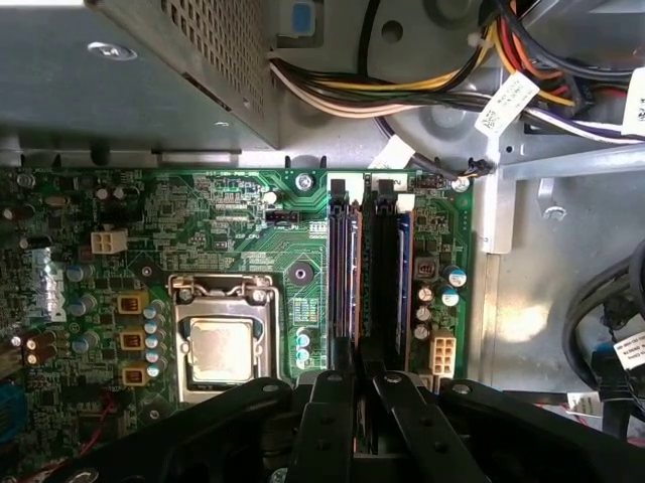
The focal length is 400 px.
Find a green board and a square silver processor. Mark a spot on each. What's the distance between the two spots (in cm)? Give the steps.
Green board: pixel (191, 220), depth ≈ 18.9 cm
Square silver processor: pixel (220, 359), depth ≈ 19.4 cm
Gap in the image plane ≈ 6.9 cm
Depth gap = 19.4 - 18.9 = 0.5 cm
Distance = sqrt(gap in the image plane^2 + depth gap^2) = sqrt(6.9^2 + 0.5^2) = 6.9 cm
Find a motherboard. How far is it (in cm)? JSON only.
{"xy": [162, 287], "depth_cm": 19.4}
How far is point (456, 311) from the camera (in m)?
0.192
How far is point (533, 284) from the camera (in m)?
0.207
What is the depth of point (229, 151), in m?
0.189
